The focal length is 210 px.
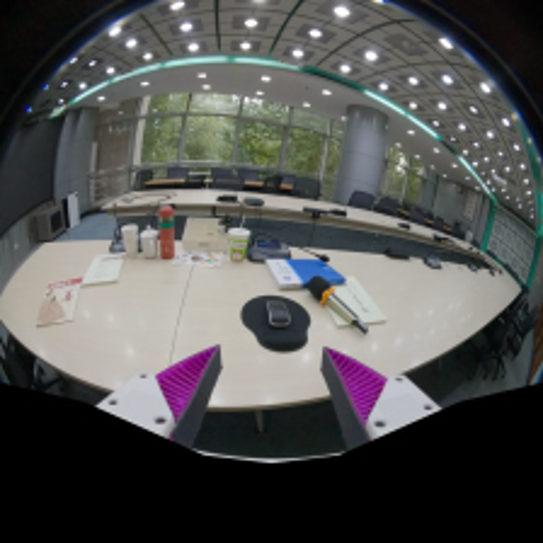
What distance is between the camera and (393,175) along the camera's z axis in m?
6.040

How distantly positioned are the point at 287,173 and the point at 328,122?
2.122 metres

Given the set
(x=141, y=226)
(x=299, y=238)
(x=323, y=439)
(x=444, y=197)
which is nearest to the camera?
(x=323, y=439)

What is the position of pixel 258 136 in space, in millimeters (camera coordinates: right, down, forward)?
(-365, -3565, 4841)

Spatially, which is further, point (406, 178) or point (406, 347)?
point (406, 178)

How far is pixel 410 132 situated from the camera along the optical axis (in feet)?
11.627

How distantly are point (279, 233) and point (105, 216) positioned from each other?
4187 millimetres

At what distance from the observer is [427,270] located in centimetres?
123.1

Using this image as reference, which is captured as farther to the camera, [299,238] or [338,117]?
[338,117]

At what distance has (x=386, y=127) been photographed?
3.333 metres

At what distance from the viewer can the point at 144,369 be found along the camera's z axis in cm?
38.1

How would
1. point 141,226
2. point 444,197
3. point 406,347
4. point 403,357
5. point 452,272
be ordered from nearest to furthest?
point 403,357 → point 406,347 → point 452,272 → point 141,226 → point 444,197

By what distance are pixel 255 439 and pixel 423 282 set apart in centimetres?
134.2

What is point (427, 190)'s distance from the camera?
21.856 ft

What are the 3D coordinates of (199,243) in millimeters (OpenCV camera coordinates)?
(-333, -126, 941)

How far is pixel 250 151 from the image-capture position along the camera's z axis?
501.5cm

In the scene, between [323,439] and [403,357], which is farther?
[323,439]

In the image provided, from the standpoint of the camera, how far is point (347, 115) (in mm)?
3566

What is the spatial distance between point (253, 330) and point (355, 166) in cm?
440.6

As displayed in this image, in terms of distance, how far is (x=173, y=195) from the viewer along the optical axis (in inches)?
85.42

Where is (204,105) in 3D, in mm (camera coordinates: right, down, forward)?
(-1726, -4259, 3980)

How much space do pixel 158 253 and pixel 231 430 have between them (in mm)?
1046

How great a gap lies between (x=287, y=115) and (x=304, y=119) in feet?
1.692
